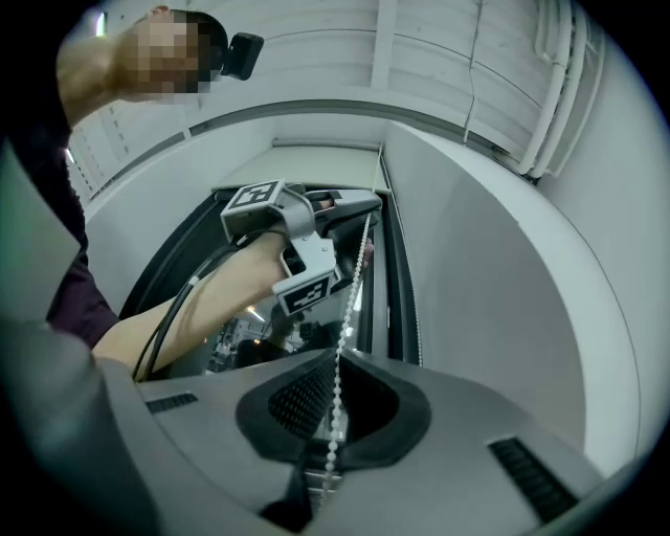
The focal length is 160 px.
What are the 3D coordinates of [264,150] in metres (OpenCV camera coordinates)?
(-0.485, -0.786, 0.864)

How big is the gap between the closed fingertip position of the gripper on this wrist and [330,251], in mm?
80

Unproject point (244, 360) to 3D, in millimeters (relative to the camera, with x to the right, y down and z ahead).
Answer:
(-174, 176, 248)

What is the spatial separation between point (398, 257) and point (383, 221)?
0.561 feet

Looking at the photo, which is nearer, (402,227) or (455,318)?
(455,318)

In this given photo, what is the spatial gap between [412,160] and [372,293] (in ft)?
1.44

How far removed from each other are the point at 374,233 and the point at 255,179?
56.6 cm

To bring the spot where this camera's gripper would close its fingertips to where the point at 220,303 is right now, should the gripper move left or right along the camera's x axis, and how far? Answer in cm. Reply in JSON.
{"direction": "left", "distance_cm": 12.1}

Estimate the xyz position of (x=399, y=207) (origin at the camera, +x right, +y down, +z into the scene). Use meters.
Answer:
(0.223, -0.212, 0.521)

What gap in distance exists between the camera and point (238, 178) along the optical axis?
610 millimetres

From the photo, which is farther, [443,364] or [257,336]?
[257,336]

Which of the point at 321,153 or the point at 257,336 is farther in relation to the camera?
the point at 321,153

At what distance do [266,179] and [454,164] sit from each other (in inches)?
26.45

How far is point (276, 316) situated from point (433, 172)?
46.8cm

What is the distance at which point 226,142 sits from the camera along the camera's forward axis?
555mm

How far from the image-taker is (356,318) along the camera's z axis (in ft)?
1.05

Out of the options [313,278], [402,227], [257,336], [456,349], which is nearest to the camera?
[313,278]

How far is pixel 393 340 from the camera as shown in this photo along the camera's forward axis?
28.6cm

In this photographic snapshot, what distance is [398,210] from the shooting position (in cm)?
51.8

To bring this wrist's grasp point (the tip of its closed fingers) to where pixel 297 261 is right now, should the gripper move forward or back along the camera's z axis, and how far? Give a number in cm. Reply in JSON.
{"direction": "forward", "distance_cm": 4.2}

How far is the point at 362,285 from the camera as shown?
1.180ft

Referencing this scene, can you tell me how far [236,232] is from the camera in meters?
0.16

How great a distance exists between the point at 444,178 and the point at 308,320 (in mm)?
397

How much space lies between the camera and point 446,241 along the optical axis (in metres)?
0.24

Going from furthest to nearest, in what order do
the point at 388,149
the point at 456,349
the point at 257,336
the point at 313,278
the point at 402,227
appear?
1. the point at 388,149
2. the point at 402,227
3. the point at 257,336
4. the point at 456,349
5. the point at 313,278

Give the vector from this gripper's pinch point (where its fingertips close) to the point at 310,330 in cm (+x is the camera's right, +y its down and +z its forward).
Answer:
(-4.4, 7.1, 18.9)

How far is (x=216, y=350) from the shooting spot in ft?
0.82
